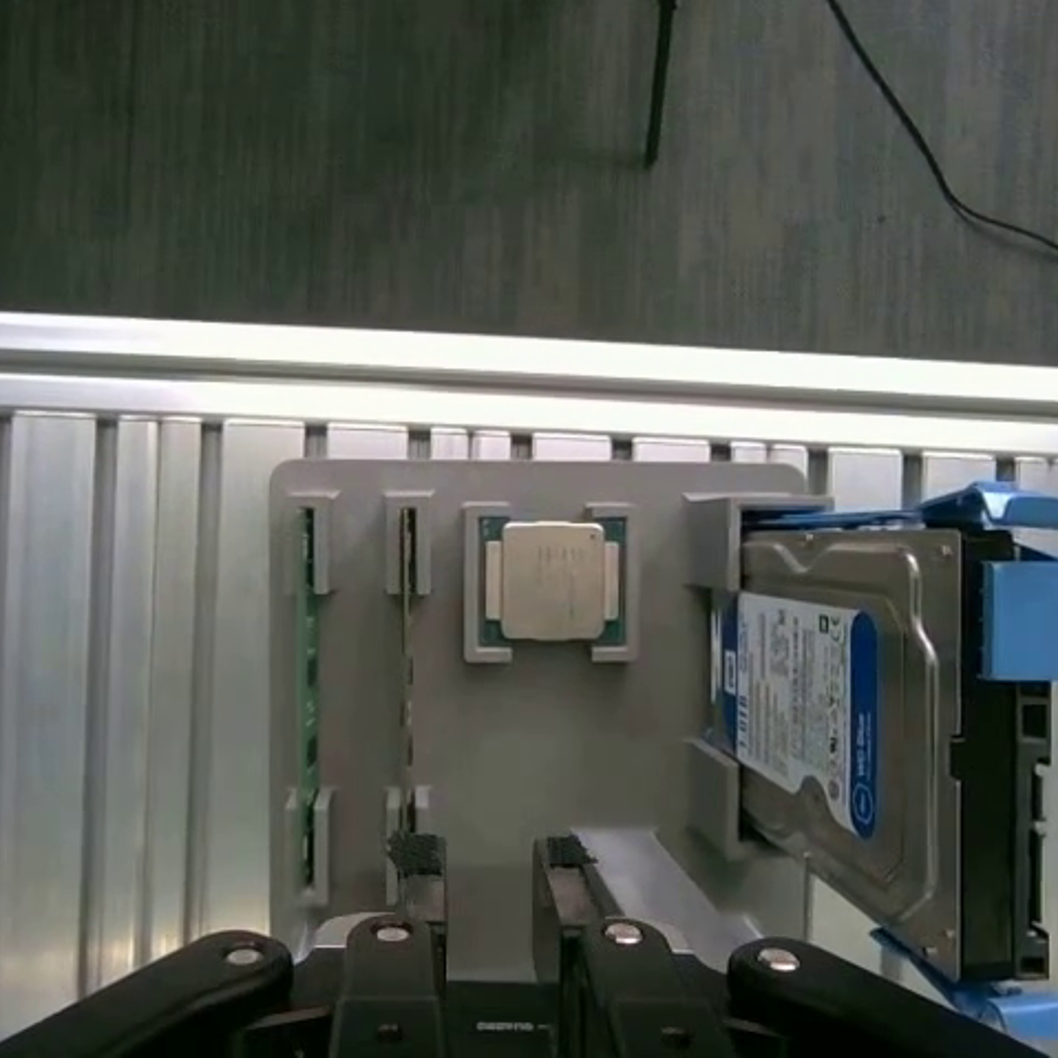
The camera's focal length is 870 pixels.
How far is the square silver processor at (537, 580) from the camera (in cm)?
32.1
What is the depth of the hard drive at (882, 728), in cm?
22.0
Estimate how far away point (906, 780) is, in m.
0.206
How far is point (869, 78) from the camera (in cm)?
124.6
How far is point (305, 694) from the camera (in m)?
0.313
